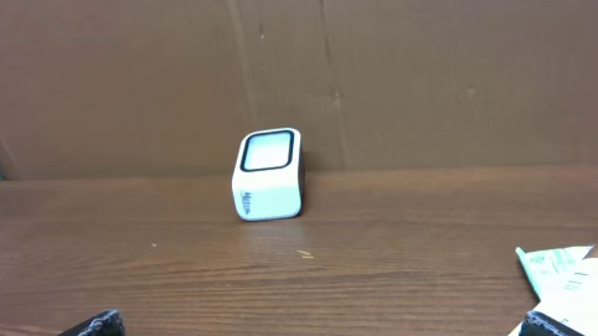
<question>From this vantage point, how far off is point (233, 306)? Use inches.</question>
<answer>15.5</answer>
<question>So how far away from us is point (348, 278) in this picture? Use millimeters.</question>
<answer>403</answer>
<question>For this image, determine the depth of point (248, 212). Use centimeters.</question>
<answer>55.0</answer>
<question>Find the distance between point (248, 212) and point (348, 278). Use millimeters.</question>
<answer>195</answer>
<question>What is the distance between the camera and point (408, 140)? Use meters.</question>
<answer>0.613</answer>
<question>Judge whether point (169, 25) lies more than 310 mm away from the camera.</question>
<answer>Yes.</answer>
